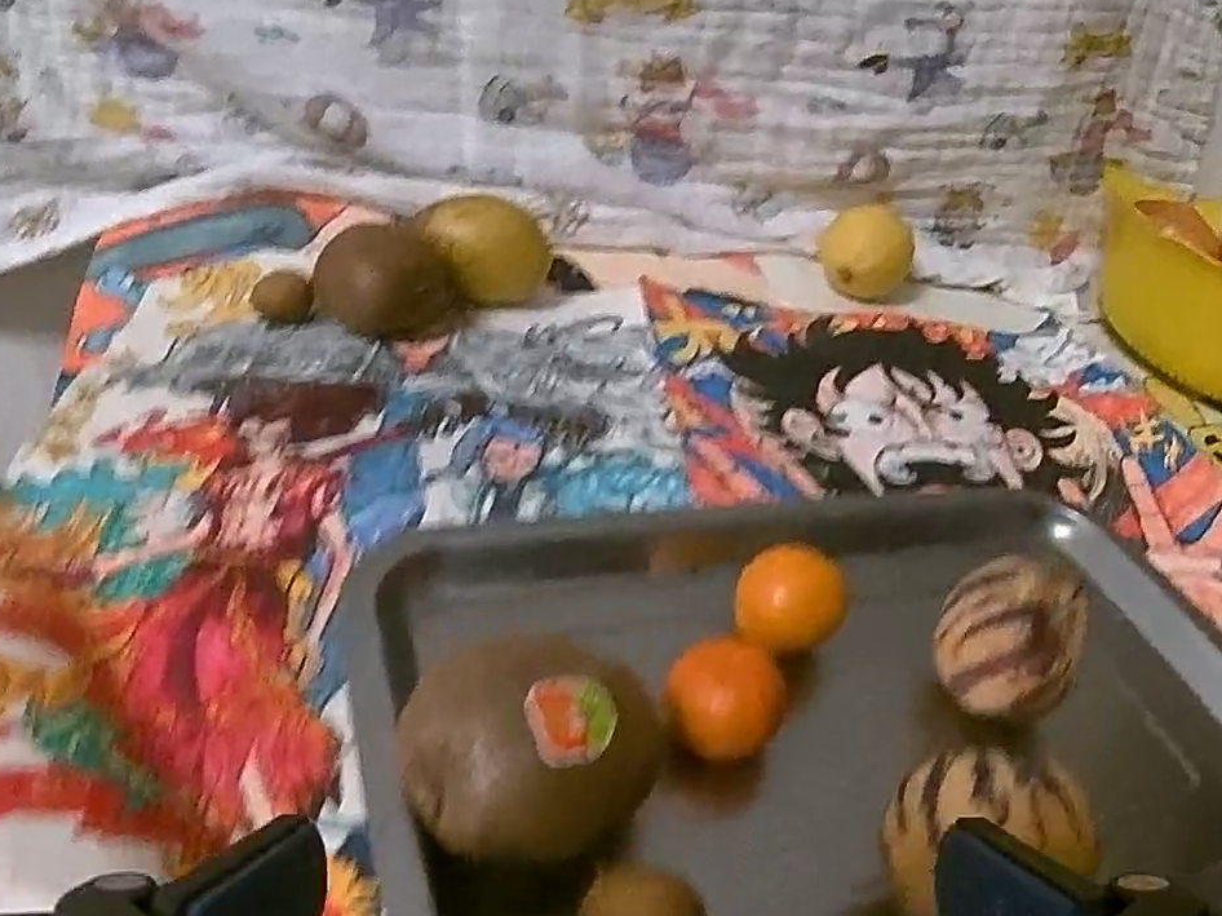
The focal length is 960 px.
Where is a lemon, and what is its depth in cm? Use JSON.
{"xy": [490, 242], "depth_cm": 43.2}
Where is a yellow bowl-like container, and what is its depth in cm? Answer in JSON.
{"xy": [1207, 323], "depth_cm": 48.5}
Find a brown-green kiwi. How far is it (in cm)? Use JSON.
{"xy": [532, 743], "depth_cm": 20.4}
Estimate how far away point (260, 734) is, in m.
0.25
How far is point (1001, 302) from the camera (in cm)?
58.2
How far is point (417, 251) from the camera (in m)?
0.41
